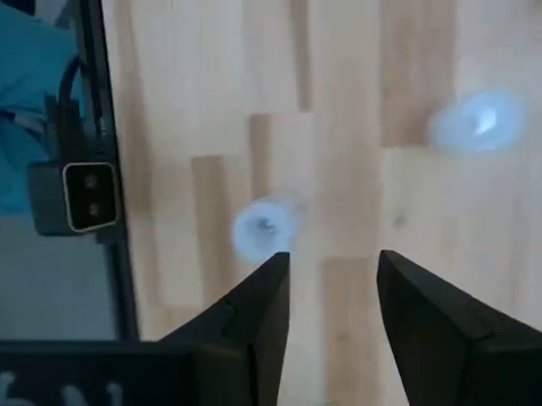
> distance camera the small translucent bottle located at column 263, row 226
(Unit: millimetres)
About 249 millimetres.
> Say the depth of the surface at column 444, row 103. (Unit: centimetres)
21.5 centimetres from the camera.
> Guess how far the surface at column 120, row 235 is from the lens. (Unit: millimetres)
Estimated at 275 millimetres.
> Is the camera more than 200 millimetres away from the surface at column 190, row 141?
Yes.
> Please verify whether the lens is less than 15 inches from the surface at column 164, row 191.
Yes.
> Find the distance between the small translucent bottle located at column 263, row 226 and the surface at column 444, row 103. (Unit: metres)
I get 0.138 metres.
